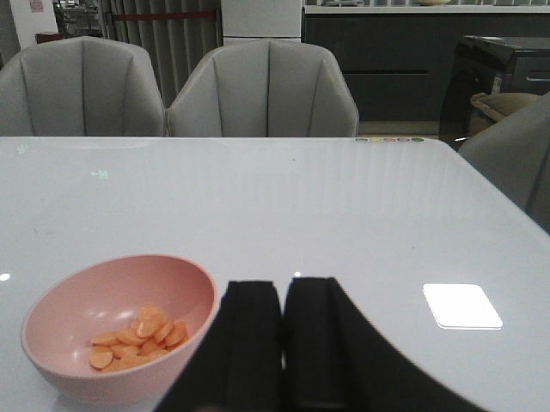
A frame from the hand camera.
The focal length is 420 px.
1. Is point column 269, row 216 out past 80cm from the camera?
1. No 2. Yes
1
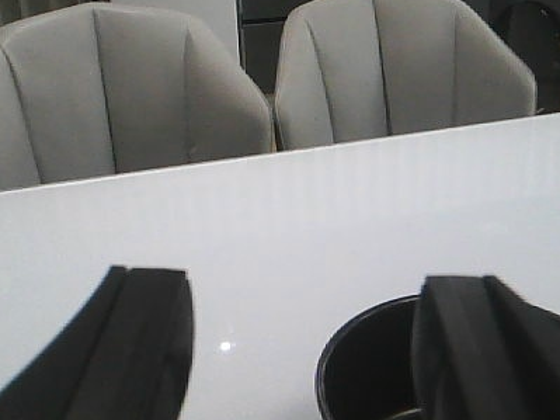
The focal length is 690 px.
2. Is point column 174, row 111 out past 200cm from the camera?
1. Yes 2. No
2
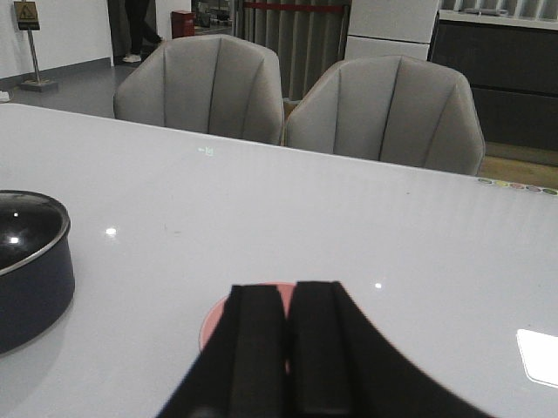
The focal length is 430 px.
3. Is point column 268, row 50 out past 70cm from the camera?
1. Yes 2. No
1
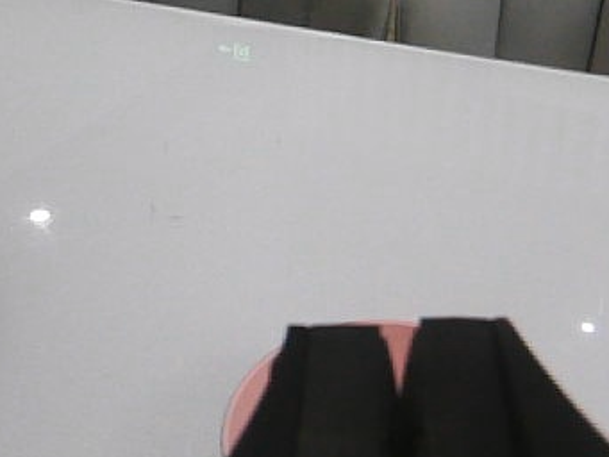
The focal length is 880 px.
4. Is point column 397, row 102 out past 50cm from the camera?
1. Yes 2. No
1
